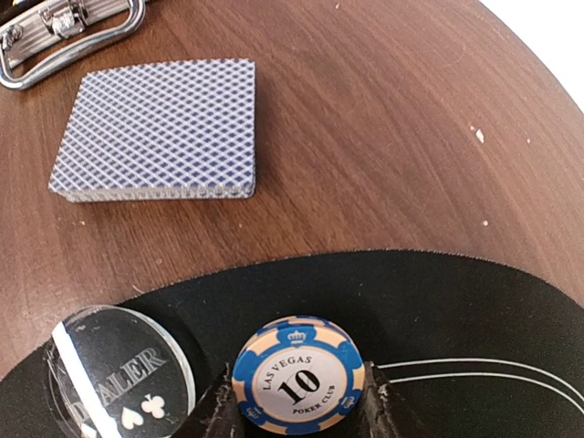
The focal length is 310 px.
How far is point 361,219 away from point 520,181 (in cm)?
10.8

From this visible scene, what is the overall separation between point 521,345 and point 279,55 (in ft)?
0.638

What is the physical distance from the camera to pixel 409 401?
0.330 ft

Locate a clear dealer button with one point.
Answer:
(119, 374)

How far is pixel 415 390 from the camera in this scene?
0.102 m

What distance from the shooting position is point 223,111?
116 millimetres

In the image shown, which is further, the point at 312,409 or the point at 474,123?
the point at 474,123

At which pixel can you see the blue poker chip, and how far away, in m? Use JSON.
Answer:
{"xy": [298, 372], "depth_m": 0.079}

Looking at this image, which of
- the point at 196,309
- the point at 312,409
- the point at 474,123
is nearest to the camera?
the point at 312,409

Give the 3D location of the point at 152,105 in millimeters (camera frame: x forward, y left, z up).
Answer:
(114, 60, 46)

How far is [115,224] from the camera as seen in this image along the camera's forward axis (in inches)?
4.41

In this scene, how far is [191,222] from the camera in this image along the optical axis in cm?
11.7

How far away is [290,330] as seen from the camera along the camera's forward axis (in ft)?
0.258

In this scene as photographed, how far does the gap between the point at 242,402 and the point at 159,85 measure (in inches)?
4.92

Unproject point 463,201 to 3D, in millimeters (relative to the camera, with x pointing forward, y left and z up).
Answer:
(136, -81, 8)

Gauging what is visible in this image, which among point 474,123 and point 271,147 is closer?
point 271,147

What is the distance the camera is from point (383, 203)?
130 mm

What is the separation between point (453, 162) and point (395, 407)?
0.122 metres

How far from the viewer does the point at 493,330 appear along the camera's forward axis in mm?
114
